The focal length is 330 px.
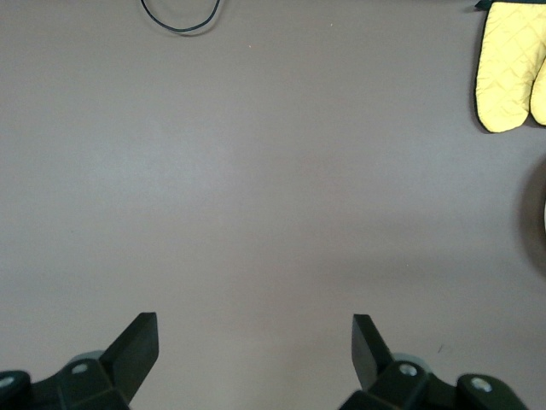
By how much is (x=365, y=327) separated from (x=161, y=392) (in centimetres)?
65.8

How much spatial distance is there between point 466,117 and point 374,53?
0.21 metres

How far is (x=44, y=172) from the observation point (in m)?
0.63

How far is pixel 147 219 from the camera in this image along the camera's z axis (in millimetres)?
630

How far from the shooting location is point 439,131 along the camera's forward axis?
618 mm

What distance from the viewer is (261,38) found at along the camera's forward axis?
611 millimetres

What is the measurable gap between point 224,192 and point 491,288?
21.48 inches

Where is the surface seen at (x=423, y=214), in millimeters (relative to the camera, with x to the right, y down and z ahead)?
(281, 12, 626)

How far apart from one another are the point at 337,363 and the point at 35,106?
76.0 centimetres

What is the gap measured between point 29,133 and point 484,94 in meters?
0.85

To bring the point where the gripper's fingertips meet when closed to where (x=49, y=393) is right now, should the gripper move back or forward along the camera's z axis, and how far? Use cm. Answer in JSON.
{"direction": "back", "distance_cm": 6.4}

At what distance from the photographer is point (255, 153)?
0.62m

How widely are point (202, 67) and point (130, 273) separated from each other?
41.6 centimetres

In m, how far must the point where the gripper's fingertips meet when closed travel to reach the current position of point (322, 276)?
0.48

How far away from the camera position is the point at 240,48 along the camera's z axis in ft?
2.01

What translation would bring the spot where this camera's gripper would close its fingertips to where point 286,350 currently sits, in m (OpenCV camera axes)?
(0.031, 0.214, 0.478)

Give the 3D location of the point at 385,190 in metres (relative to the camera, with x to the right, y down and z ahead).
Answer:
(0.207, -0.034, 0.624)

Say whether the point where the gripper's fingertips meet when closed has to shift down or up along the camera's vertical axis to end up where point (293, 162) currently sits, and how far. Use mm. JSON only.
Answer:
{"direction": "up", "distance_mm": 148}

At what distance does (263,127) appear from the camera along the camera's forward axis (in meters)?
0.62

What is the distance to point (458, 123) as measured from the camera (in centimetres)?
61.7

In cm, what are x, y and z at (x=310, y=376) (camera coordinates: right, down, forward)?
(6.7, 32.8, 64.5)

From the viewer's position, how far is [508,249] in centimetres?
62.9
